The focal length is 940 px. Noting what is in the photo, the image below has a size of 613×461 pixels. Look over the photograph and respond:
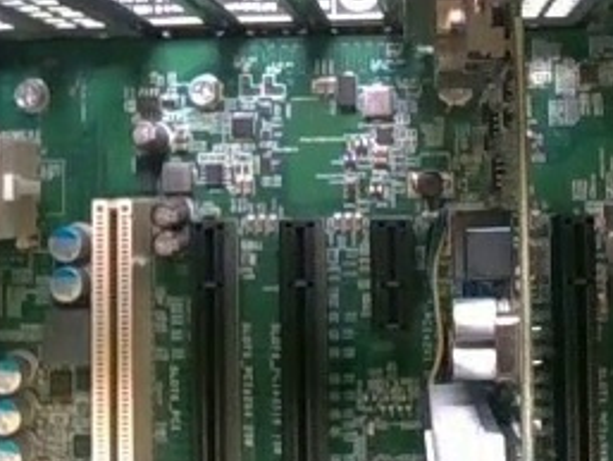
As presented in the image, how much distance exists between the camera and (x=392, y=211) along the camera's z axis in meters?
0.218

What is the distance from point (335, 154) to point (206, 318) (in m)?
0.048

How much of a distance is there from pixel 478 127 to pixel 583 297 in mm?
45

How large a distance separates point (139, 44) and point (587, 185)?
0.111m

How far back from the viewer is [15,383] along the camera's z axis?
22.4 centimetres

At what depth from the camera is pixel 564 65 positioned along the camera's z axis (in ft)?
0.693

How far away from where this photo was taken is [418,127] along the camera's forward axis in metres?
0.217

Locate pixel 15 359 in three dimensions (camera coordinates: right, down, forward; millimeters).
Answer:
(-67, 29, 227)

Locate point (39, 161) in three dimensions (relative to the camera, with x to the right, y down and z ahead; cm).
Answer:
(-6.3, -1.7, 22.8)

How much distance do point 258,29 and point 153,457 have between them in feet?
0.334

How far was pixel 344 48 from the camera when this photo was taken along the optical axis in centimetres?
21.8

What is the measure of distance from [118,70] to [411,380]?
100 mm

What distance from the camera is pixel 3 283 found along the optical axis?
0.757 feet

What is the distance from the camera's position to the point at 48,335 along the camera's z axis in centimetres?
22.7

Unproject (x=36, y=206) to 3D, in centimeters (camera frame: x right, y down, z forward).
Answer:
(-6.3, -0.6, 22.7)

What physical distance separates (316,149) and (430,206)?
0.030m

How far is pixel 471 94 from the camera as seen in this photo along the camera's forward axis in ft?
0.702

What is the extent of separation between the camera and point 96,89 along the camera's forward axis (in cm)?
22.7
